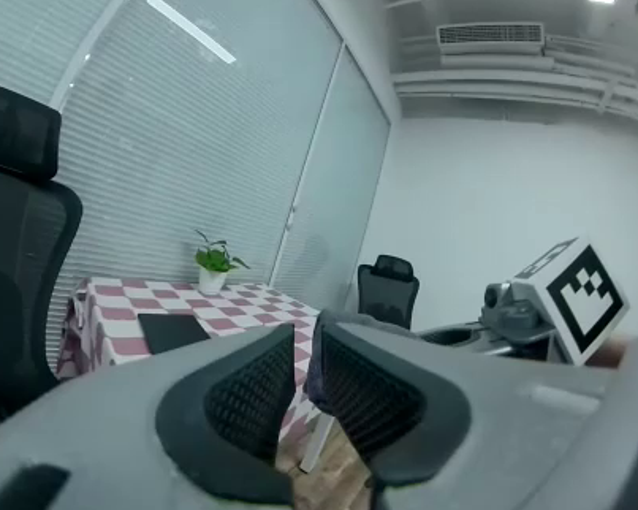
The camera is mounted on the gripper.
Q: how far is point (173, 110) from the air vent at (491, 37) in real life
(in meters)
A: Roughly 2.365 m
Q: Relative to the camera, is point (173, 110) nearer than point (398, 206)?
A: Yes
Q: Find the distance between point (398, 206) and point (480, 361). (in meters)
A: Roughly 2.243 m
